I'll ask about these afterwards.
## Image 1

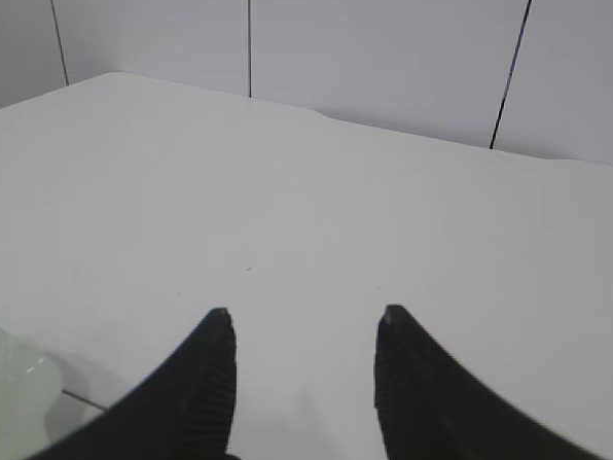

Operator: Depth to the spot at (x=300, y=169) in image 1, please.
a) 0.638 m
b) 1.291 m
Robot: a)
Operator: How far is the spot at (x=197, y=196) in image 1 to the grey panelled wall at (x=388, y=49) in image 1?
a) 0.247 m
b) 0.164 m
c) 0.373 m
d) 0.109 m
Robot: c)
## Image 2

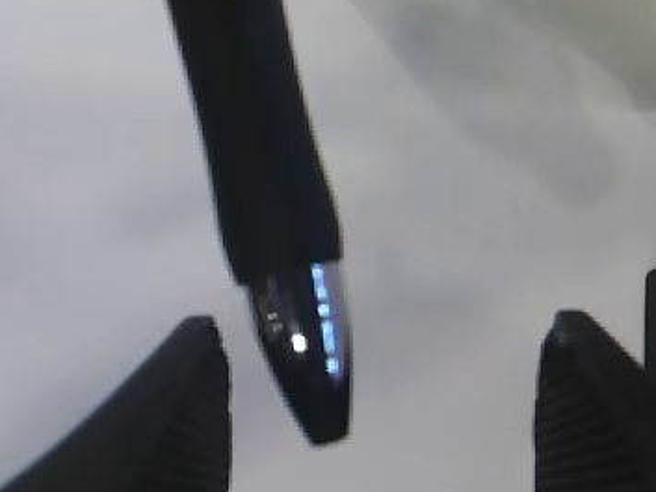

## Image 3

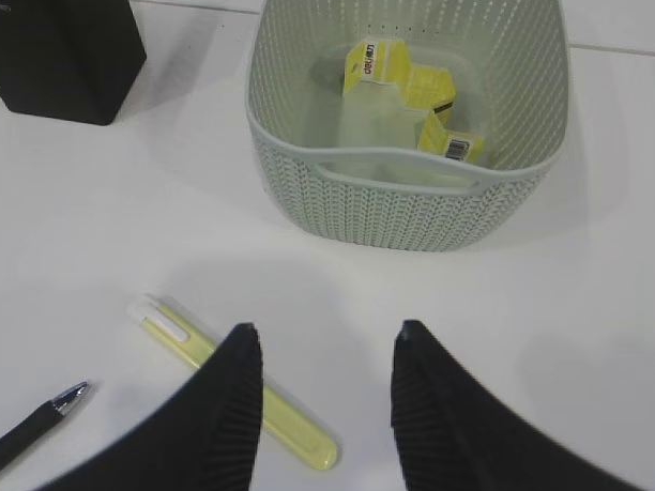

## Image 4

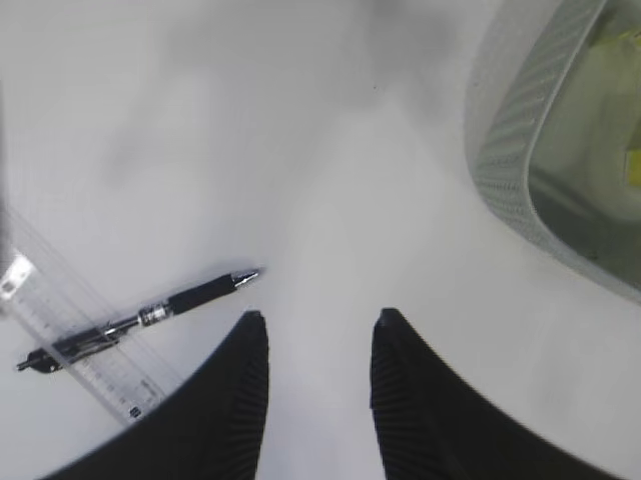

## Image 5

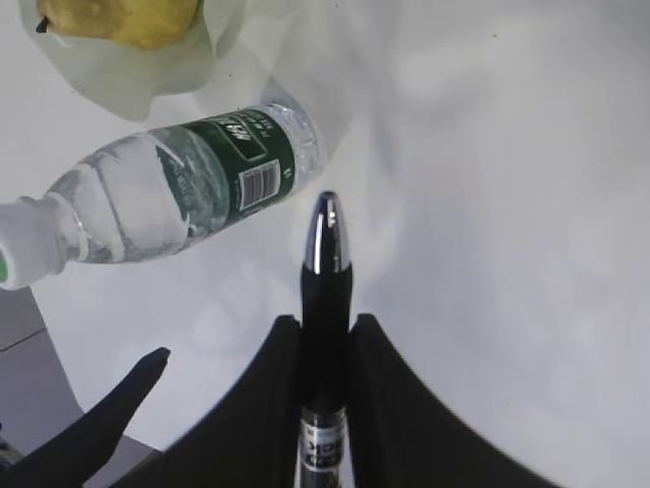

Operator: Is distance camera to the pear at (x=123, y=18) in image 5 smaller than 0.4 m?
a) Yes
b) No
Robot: a)
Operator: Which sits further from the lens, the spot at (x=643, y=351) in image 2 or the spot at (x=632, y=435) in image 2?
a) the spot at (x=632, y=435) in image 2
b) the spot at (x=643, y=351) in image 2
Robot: b)
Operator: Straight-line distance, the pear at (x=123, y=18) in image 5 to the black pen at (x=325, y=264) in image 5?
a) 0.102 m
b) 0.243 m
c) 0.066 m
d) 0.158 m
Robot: b)
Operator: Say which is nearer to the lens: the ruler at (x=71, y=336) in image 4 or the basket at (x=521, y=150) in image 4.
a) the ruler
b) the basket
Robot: b)
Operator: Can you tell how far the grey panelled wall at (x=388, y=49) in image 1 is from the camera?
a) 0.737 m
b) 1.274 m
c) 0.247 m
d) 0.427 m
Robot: a)
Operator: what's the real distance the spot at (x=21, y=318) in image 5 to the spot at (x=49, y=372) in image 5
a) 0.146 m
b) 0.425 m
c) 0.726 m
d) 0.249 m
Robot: a)
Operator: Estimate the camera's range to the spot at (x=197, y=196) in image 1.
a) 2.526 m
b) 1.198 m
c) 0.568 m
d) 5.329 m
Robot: c)
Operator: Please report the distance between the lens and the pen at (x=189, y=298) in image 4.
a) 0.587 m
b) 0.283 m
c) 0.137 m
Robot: b)
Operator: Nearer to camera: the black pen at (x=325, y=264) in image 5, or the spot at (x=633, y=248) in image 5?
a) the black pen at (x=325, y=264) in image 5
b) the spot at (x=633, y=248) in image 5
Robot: a)
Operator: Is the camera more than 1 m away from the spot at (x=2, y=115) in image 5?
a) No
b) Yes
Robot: a)
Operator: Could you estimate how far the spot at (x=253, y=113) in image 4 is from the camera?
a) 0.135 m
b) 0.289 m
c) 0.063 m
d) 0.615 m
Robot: b)
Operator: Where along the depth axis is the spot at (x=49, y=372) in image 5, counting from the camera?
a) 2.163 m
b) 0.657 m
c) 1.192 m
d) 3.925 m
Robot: c)
